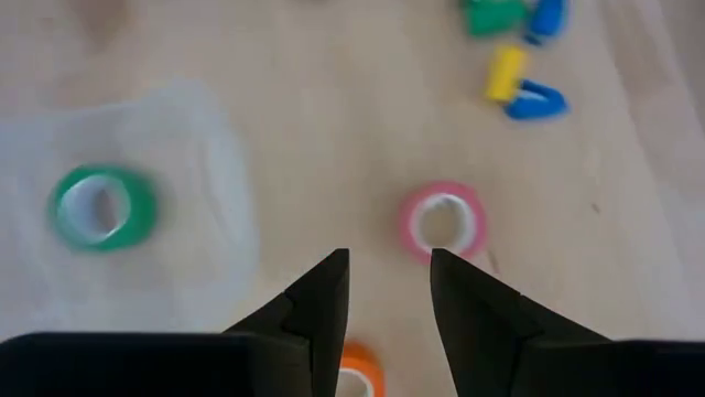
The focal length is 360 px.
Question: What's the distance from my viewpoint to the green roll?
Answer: 258 millimetres

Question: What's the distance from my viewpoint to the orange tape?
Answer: 252 millimetres

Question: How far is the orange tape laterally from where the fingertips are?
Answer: 8 millimetres left

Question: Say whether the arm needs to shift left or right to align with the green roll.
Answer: left

